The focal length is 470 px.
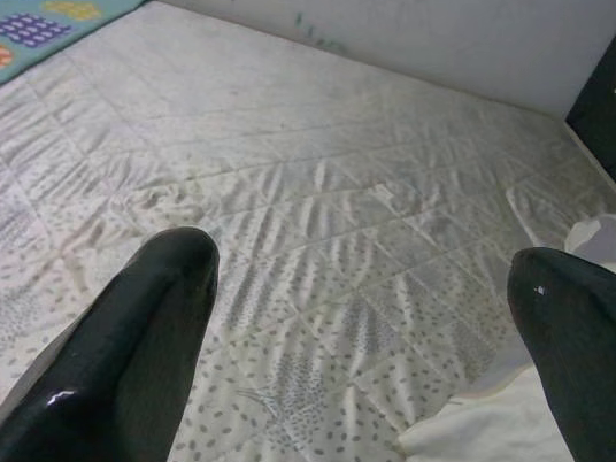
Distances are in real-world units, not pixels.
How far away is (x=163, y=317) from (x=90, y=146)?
722 millimetres

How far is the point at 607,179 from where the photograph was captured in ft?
3.543

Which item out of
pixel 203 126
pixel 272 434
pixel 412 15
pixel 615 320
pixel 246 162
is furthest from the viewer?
pixel 412 15

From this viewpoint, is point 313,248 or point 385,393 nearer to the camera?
point 385,393

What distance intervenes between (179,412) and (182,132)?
0.766 m

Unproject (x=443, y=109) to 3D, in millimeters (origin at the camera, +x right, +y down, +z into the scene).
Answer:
(348, -311, 1183)

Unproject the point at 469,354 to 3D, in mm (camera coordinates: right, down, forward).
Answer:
(201, 154, 570)

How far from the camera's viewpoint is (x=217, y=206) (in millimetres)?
676

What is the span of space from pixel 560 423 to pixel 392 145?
0.911 m

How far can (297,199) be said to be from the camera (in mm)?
733

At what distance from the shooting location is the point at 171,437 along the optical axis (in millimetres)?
83

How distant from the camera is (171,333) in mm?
77

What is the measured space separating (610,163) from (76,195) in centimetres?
115.1

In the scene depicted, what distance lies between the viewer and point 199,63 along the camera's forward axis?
3.387ft

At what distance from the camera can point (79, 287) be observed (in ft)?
1.696

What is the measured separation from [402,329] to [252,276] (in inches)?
7.79

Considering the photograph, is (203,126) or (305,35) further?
(305,35)

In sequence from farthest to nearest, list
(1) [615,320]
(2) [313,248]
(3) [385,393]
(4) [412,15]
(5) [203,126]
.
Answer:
(4) [412,15] > (5) [203,126] > (2) [313,248] > (3) [385,393] > (1) [615,320]

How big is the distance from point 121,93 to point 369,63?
0.741 m

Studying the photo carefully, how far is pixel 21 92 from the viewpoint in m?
0.784

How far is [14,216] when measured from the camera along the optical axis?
1.883 feet

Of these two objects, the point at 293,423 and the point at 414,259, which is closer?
the point at 293,423

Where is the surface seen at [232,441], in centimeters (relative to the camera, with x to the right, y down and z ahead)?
(-6.7, 19.0, 42.5)
